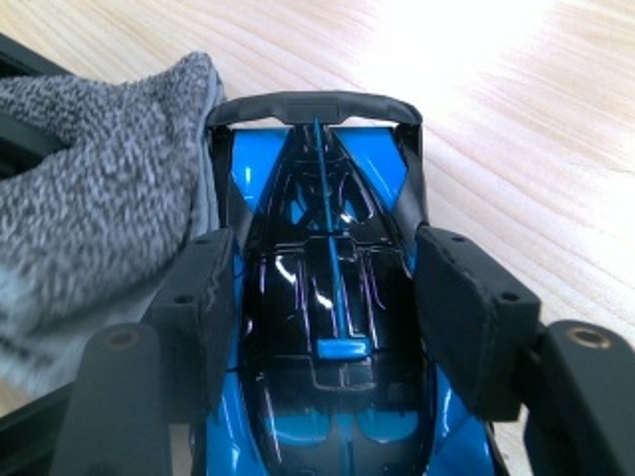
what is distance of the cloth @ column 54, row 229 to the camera 97 mm
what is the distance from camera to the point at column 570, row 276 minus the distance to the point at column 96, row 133 33 mm
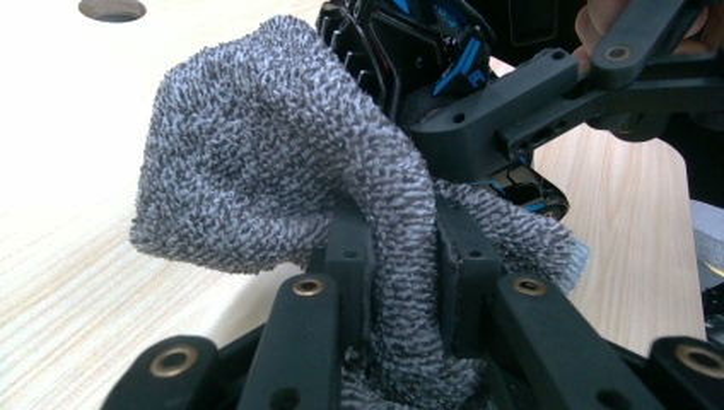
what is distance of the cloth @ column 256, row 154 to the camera 92 mm
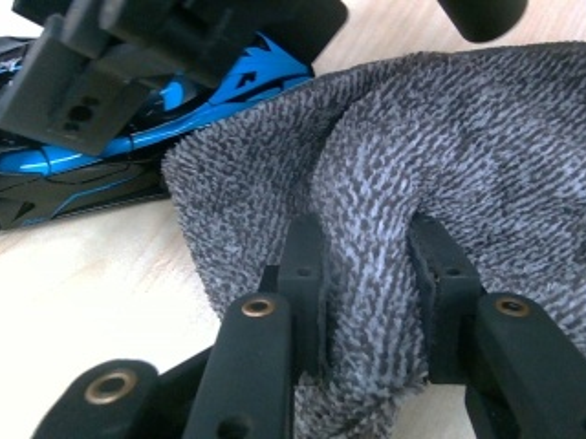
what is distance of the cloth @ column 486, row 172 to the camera 79 mm
